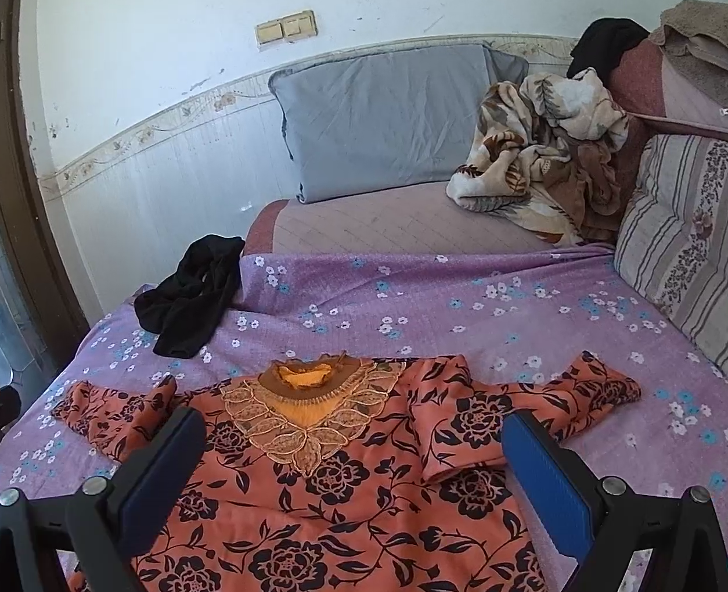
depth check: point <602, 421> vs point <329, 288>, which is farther point <329, 288>
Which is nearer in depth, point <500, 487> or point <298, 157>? point <500, 487>
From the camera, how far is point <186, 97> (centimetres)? 85.4
